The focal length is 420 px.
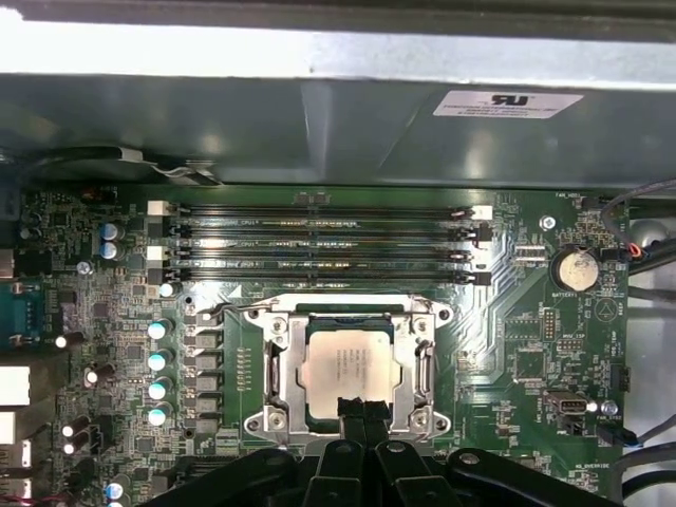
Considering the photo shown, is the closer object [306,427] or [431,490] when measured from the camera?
[431,490]

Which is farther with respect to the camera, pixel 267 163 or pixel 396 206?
pixel 396 206

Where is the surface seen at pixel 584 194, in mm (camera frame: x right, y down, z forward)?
(127, -33, 214)

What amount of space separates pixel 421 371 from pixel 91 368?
16.1 cm

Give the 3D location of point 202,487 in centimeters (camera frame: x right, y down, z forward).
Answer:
(-3.1, 5.2, 9.3)

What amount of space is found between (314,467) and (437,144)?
10.4cm

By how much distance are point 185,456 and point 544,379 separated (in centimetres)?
18.7

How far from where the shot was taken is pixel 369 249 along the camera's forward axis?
0.684 feet

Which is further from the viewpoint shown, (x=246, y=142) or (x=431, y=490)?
(x=246, y=142)

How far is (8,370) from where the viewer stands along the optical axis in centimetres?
17.6

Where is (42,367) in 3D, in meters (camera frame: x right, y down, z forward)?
(-0.133, 0.049, 0.186)

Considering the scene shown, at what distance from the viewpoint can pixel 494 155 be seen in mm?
151

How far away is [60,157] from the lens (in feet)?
0.476

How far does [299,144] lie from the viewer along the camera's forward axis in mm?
146

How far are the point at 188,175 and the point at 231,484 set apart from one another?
143 millimetres

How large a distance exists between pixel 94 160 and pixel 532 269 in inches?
8.16

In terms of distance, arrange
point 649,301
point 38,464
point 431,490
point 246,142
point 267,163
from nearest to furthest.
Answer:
1. point 431,490
2. point 246,142
3. point 267,163
4. point 38,464
5. point 649,301

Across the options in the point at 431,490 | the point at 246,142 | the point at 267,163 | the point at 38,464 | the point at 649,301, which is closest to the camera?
the point at 431,490

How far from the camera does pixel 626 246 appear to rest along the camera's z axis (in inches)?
8.05

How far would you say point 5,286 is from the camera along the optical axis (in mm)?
194

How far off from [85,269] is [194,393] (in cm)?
8.1

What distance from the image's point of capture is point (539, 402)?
215mm

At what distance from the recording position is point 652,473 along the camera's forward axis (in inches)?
8.84
